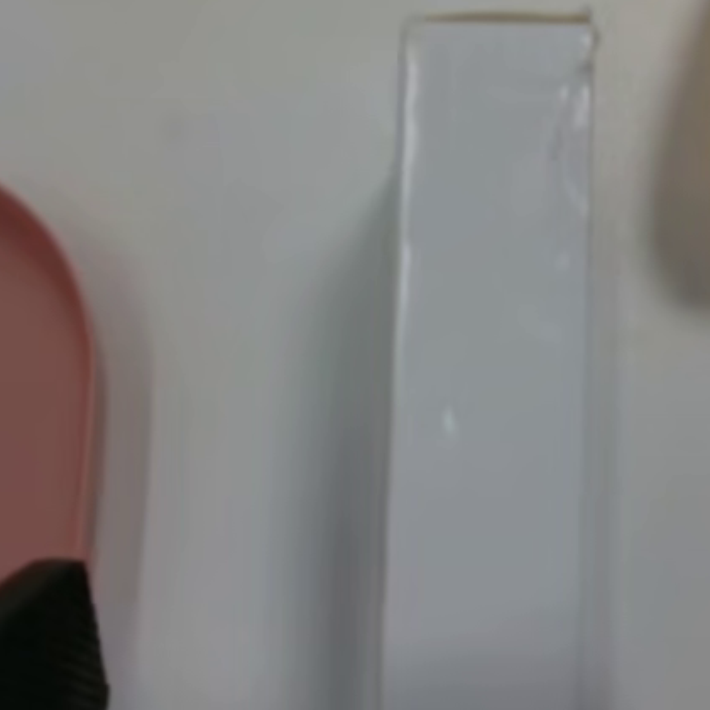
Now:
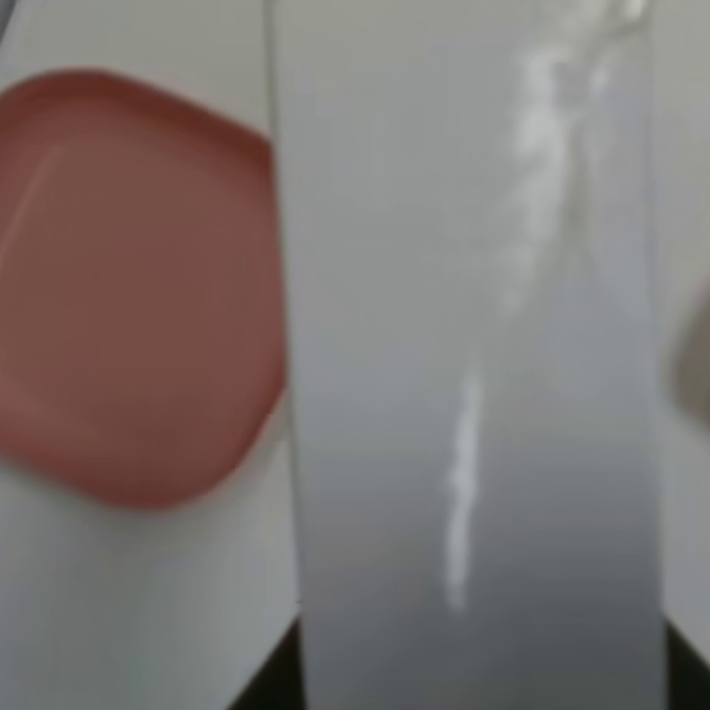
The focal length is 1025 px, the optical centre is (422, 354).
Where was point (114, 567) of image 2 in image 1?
out of view
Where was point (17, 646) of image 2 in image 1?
out of view
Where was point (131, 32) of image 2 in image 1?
out of view
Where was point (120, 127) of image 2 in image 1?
out of view
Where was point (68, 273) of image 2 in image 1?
out of view
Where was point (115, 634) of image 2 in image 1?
out of view
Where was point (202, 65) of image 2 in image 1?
out of view
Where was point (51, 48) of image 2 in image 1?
out of view
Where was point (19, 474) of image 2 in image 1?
out of view
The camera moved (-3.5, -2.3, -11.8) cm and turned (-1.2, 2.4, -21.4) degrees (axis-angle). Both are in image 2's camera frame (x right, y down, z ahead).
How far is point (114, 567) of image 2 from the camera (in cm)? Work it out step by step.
Match in image 1: out of view, so can't triangulate
Estimated depth ~ 33.1 cm
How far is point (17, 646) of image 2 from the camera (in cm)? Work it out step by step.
Match in image 1: out of view, so can't triangulate
Estimated depth ~ 32.9 cm
